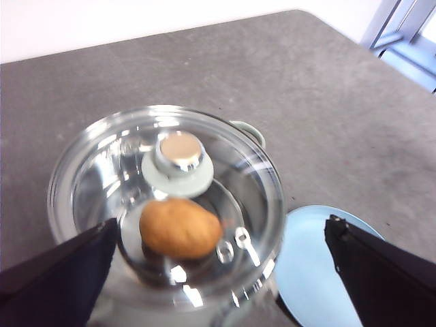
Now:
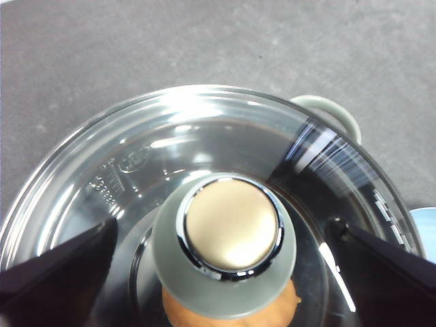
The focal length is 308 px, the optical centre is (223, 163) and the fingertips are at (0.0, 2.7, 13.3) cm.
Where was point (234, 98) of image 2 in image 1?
[193, 116]
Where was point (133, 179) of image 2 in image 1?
[125, 164]
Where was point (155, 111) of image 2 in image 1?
[146, 118]
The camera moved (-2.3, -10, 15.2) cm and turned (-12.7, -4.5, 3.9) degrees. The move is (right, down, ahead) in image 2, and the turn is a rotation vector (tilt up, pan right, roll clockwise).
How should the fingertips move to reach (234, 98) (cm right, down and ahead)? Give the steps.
Match in image 1: (193, 116)
Lens distortion: small
Without the rotation = (193, 116) rotated by (12.7, 4.5, -3.9) degrees = (211, 44)
Shift in y = 44 - 98 = -54 px
Pixels from centre = 44 - 163 = -119 px
Depth = (focal length * move down - pixels from centre * move ahead) / shift = (308 * (-10) - (-119) * 15.2) / (-54) = (-3080 - (-1808.8)) / (-54) = -1271.2 / (-54) = 23.5 cm
Right of the camera = (x - centre x) * depth / focal length = (234 - 223) * 23.5 / 308 = 0.8 cm
Down from the camera = (y - centre y) * depth / focal length = (98 - 163) * 23.5 / 308 = -5.0 cm
Offset = (right, down, depth) - fingertips = (0.8, -5.0, 23.5) - (0.0, 2.7, 13.3) = (0.8, -7.7, 10.2) cm
Between the fingers? no
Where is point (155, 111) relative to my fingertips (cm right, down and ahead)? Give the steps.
Match in image 1: (146, 118)
Lens distortion: small
Without the rotation = (146, 118) rotated by (12.7, 4.5, -3.9) degrees = (162, 51)
Shift in y = 51 - 111 = -60 px
Pixels from centre = 51 - 163 = -112 px
Depth = (focal length * move down - pixels from centre * move ahead) / shift = (308 * (-10) - (-112) * 15.2) / (-60) = (-3080 - (-1702.4)) / (-60) = -1377.6 / (-60) = 23.0 cm
Right of the camera = (x - centre x) * depth / focal length = (155 - 223) * 23.0 / 308 = -5.1 cm
Down from the camera = (y - centre y) * depth / focal length = (111 - 163) * 23.0 / 308 = -3.9 cm
Offset = (right, down, depth) - fingertips = (-5.1, -3.9, 23.0) - (0.0, 2.7, 13.3) = (-5.1, -6.6, 9.7) cm
Between the fingers? no
